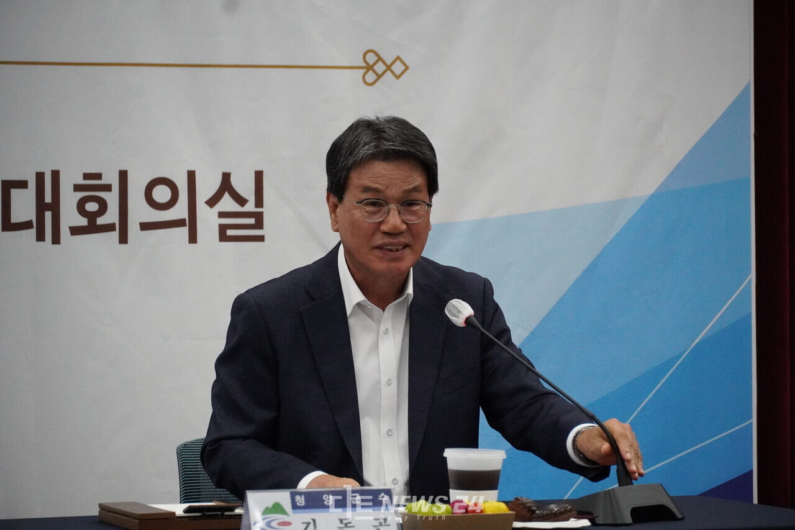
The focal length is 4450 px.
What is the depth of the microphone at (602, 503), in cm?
675.0
